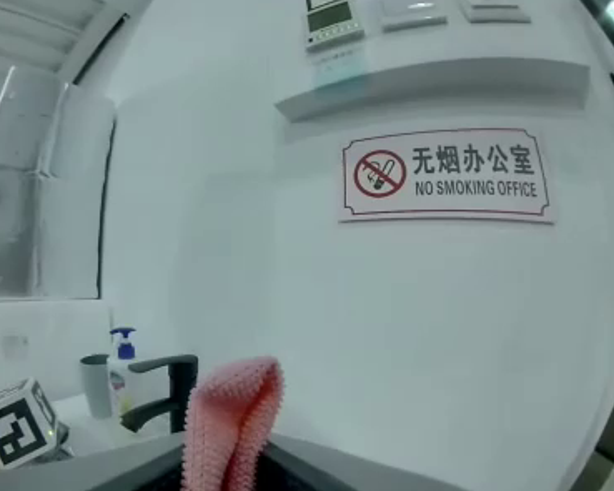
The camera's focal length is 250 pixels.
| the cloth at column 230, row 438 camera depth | 6.6 cm |
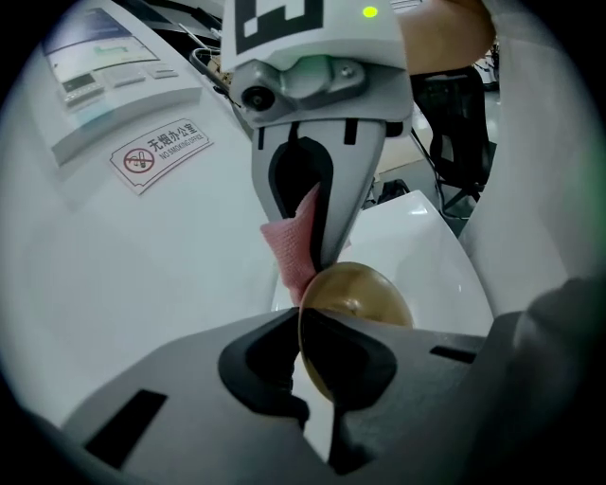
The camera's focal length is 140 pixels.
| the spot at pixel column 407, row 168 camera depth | 180.7 cm |
